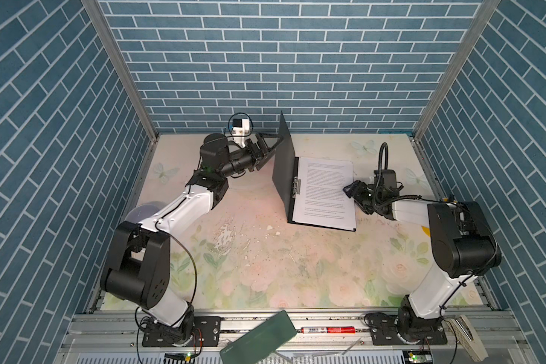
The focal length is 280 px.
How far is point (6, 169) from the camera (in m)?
0.584
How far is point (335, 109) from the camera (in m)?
1.167
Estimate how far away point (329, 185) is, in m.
1.072
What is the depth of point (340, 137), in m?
1.238
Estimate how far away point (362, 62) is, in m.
1.017
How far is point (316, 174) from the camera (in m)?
1.098
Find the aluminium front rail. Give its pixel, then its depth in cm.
(108, 332), 76.1 cm
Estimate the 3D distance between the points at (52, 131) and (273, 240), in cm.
69.3
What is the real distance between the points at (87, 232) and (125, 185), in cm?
25.9
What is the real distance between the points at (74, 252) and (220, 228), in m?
0.413
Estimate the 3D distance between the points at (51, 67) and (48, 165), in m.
0.248
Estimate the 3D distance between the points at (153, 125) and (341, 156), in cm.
83.8
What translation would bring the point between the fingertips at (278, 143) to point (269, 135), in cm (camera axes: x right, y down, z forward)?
-2.5, -1.8, -6.4
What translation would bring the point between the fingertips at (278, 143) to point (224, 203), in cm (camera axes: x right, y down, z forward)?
-13.4, 15.4, -11.1
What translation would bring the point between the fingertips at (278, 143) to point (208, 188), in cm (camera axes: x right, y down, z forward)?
-16.1, 11.1, -16.1
